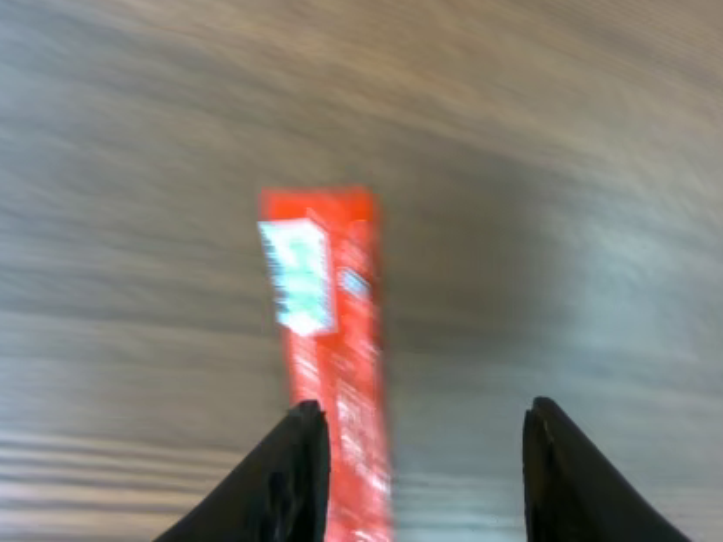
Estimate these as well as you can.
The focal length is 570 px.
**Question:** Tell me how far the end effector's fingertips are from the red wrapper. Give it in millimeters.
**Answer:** 100 mm

